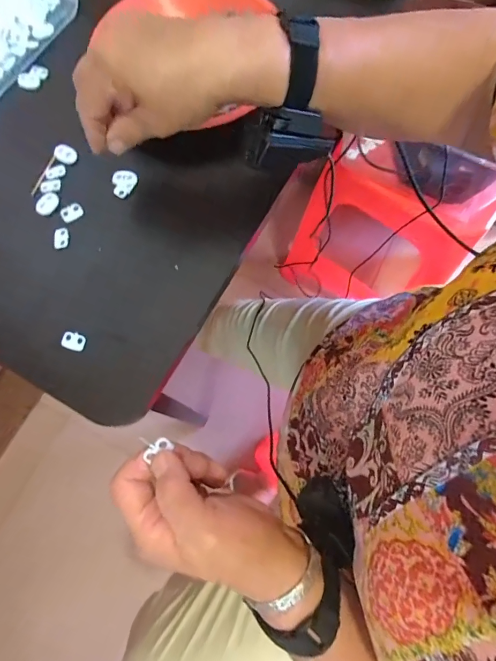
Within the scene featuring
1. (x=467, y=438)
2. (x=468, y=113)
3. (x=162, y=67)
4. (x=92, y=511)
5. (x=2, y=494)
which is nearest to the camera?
(x=467, y=438)

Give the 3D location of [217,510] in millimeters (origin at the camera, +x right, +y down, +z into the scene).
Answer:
(-17, 101, 207)

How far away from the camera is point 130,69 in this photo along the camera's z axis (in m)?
0.236

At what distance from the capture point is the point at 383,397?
261 millimetres

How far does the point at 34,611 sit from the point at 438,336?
109.2 centimetres

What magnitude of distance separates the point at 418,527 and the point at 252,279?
3.001 feet

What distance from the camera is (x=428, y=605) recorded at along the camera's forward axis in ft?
0.580

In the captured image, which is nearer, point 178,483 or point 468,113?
point 178,483

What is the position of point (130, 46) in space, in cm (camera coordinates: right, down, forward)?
(-7.4, -17.8, 23.2)

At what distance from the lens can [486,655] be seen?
0.514 feet

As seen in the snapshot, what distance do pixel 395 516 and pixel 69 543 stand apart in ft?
3.328

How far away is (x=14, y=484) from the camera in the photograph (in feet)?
2.970

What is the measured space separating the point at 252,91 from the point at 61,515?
41.81 inches

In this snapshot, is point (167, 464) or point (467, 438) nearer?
point (467, 438)

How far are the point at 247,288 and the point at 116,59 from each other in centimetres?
83.7

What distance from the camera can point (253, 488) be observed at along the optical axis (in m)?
0.912

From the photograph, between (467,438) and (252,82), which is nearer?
(467,438)

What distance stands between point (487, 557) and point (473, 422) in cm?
6.0

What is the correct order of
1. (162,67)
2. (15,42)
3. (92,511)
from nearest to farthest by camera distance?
(162,67) → (15,42) → (92,511)

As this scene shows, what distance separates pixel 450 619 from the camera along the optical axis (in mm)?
169

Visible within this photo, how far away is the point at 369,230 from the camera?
1054 millimetres

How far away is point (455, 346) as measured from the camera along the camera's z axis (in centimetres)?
20.8

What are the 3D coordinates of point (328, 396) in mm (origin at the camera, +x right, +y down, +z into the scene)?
(74, 61, 341)
